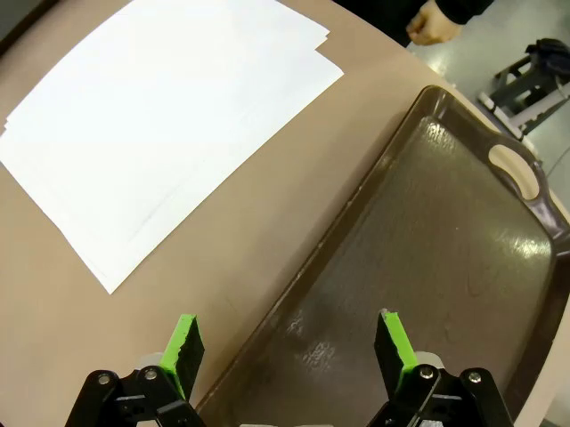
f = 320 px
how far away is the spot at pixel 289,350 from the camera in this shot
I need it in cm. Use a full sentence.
Measured from the camera, the spot at pixel 289,350 is 23.5 cm away.
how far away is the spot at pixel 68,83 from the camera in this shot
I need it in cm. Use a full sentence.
Measured from the camera, the spot at pixel 68,83 is 25.2 cm away.
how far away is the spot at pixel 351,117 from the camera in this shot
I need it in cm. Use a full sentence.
Measured from the camera, the spot at pixel 351,117 is 28.5 cm away.
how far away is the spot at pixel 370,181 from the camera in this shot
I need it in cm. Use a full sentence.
Measured from the camera, the spot at pixel 370,181 is 24.6 cm away.
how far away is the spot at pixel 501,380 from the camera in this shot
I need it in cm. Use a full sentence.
Measured from the camera, the spot at pixel 501,380 is 25.4 cm away.
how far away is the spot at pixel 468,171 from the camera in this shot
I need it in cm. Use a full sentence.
Measured from the camera, the spot at pixel 468,171 is 29.1 cm away.
